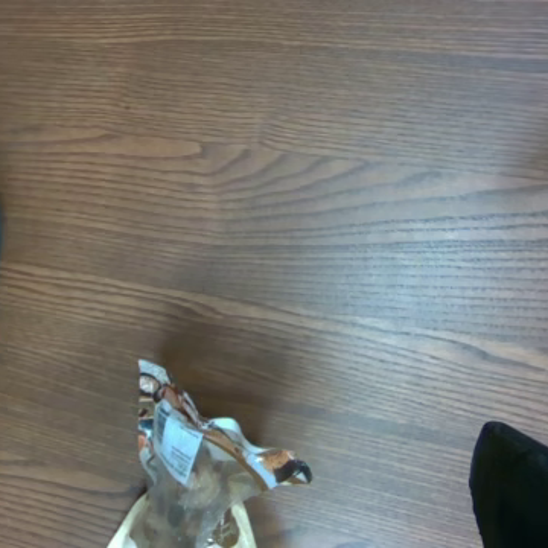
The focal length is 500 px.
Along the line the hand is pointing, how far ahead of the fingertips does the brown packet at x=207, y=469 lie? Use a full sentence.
The forward offset of the brown packet at x=207, y=469 from the gripper's fingertips along the gripper's axis is 151 mm.
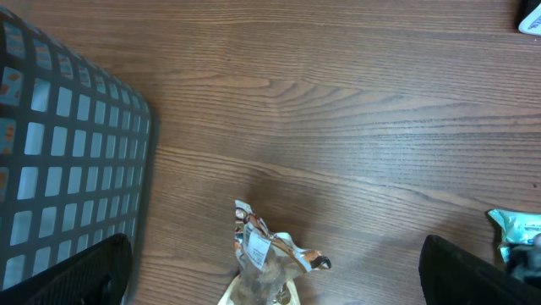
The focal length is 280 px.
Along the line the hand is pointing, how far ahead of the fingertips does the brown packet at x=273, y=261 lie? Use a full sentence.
The forward offset of the brown packet at x=273, y=261 from the gripper's fingertips along the gripper's axis is 152 mm.
